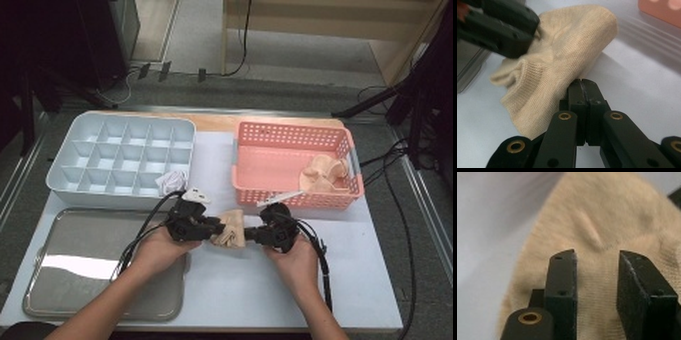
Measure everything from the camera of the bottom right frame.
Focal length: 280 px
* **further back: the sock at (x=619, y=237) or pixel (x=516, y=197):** Pixel (x=516, y=197)
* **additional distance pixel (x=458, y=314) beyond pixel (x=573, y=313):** 4.6 cm
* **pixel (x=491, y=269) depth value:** 13.5 cm
